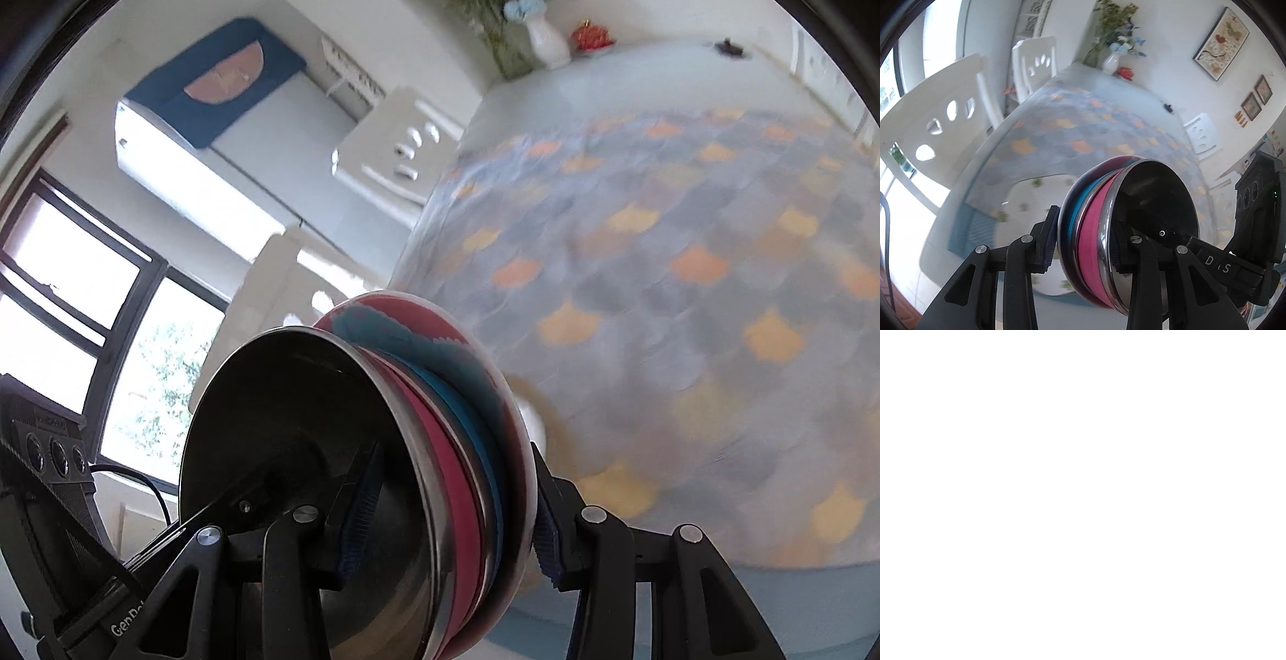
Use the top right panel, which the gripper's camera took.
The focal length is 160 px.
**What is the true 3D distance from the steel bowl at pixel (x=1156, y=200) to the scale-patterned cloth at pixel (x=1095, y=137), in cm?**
about 31.8 cm

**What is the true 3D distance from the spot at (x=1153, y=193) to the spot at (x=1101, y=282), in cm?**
about 10.0 cm

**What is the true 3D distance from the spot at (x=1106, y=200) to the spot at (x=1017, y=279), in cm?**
about 6.1 cm

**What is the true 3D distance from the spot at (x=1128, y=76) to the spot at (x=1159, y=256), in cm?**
about 103.6 cm

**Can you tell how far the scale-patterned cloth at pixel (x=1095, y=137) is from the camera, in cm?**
about 43.3 cm

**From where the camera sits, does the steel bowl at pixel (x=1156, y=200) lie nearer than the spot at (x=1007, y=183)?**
yes

